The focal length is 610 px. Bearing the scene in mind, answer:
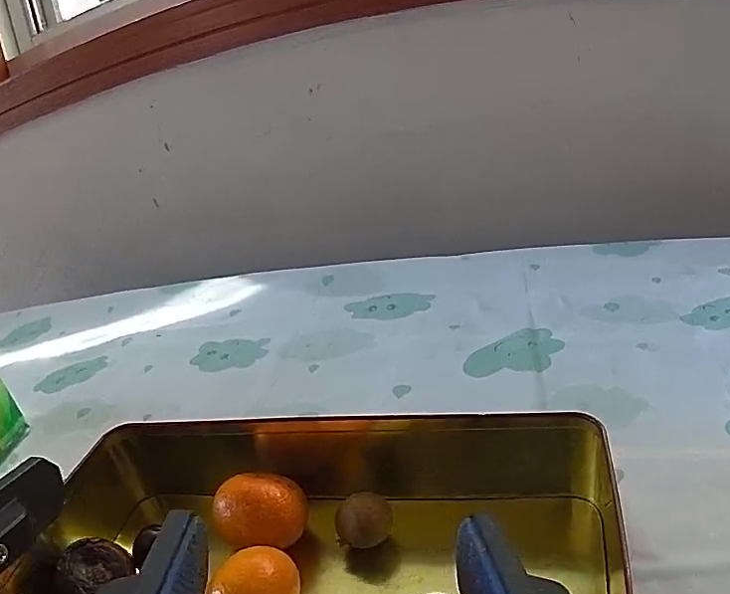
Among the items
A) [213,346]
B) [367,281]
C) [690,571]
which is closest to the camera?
[690,571]

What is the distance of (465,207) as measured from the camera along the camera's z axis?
2.044 ft

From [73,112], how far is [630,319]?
0.668 metres

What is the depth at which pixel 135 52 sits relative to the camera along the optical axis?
0.626 m

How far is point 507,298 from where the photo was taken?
1.441 feet

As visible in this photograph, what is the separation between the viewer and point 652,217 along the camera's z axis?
1.871 ft

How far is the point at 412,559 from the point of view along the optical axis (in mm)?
239

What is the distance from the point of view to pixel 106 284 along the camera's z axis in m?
0.788

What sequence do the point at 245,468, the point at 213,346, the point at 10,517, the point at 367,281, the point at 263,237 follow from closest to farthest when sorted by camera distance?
the point at 10,517
the point at 245,468
the point at 213,346
the point at 367,281
the point at 263,237

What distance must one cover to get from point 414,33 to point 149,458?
0.465 metres

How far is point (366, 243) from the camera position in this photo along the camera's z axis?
670 millimetres

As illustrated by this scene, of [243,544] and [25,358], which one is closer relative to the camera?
[243,544]

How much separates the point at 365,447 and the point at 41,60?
741 mm

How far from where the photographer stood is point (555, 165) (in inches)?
22.77

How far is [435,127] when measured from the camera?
1.957 feet

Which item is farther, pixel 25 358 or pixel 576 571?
pixel 25 358

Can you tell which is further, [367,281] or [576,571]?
[367,281]

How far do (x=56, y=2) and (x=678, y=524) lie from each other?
1.043 meters

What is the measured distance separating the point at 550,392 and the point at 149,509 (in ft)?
0.749

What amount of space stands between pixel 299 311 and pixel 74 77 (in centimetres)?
44.9

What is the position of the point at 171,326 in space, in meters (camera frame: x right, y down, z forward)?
(-0.167, 0.024, 0.511)

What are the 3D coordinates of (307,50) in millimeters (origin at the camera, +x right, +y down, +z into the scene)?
(-55, -255, 592)

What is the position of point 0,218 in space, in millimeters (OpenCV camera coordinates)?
(-536, -131, 791)
